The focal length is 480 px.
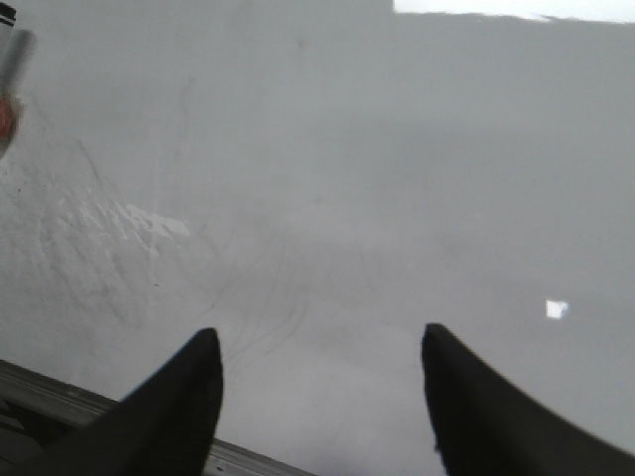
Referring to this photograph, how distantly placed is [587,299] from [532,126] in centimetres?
8.0

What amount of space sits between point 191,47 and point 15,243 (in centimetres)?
15.9

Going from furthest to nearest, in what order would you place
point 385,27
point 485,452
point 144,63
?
1. point 144,63
2. point 385,27
3. point 485,452

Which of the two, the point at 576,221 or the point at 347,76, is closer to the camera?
the point at 576,221

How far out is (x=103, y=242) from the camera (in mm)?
279

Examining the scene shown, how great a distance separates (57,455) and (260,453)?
206mm

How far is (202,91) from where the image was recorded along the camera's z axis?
26.2 centimetres

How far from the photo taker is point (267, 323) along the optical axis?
0.253 metres

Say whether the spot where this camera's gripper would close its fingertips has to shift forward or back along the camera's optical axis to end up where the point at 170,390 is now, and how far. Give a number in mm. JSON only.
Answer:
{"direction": "back", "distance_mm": 33}

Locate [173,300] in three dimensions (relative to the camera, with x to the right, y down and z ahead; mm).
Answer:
(-81, 40, 268)

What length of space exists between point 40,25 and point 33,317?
17.3cm

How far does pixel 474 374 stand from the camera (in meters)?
0.087

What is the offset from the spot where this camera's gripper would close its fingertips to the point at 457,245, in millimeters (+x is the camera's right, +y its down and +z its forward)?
(63, -23, 110)

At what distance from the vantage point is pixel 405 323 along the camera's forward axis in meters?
0.234

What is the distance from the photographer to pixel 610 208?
0.210 meters

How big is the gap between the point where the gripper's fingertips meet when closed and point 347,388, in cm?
13.4

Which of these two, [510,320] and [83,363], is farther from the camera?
[83,363]

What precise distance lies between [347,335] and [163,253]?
111 mm

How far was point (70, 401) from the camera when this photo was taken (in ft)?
0.916

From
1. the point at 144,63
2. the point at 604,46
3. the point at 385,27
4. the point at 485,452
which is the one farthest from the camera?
the point at 144,63

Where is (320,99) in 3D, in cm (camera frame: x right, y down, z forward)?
(0.0, -6.4, 24.5)

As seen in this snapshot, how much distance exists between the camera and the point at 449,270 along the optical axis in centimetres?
22.8

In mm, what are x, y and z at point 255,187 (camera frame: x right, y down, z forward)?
(-35, -21, 254)

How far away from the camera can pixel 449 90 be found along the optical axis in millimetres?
228

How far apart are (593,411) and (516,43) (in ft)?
0.542

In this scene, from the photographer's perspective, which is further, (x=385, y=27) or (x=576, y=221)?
(x=385, y=27)

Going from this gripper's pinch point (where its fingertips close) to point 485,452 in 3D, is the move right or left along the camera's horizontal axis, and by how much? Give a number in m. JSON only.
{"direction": "right", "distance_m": 0.023}
